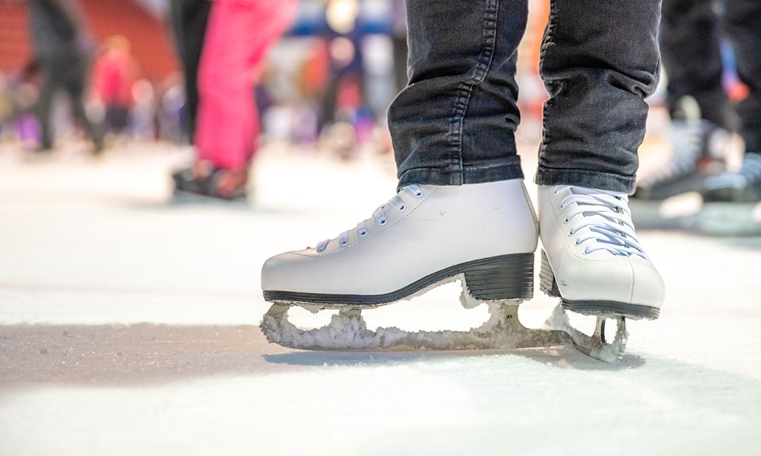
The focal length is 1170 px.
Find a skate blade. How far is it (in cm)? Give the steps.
Location: (408, 340)
Opposite edges: (262, 329), (570, 338)
Apparent span = √((570 − 262)² + (338 − 329)²) = 308 px
Real span ≈ 29.1 cm
Depth = focal length × real span ÷ apparent span = 1170 × 29.1 ÷ 308 = 110.5 cm
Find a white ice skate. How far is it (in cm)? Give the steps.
Location: (419, 265)
Opposite edges: (264, 293), (532, 256)
Apparent span = √((532 − 264)² + (293 − 256)²) = 271 px
Real span ≈ 25.4 cm
Depth = focal length × real span ÷ apparent span = 1170 × 25.4 ÷ 271 = 109.7 cm
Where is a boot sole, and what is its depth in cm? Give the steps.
Location: (474, 278)
Opposite edges: (264, 299), (531, 273)
Apparent span = √((531 − 264)² + (299 − 273)²) = 268 px
Real span ≈ 25.1 cm
Depth = focal length × real span ÷ apparent span = 1170 × 25.1 ÷ 268 = 109.6 cm
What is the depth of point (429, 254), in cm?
109.3
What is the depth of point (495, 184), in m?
1.10
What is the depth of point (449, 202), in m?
1.09
